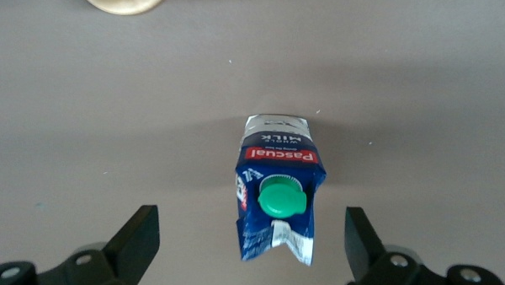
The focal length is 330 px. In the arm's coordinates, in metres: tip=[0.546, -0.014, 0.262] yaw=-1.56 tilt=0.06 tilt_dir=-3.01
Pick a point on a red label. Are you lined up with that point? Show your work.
Red label: pixel (255, 153)
Where the gripper would land: (257, 170)
Error right in the picture ≈ -0.003 m
Error up in the picture ≈ 0.008 m
Picture right, in the arm's axes = (cos(yaw), sin(yaw)) = (cos(-1.56), sin(-1.56)) = (0.011, -1.000)
Picture up, in the arm's axes = (-sin(yaw), cos(yaw)) = (1.000, 0.011)
Move = error right × picture right + error up × picture up = -0.003 × (0.011, -1.000) + 0.008 × (1.000, 0.011) = (0.008, 0.003) m
Goal = tip + move = (0.546, -0.014) + (0.008, 0.003) = (0.554, -0.011) m
Distance to move = √(0.008² + 0.003²) = 0.009 m
Lined up (within 0.02 m)? 0.009 < 0.02, so yes
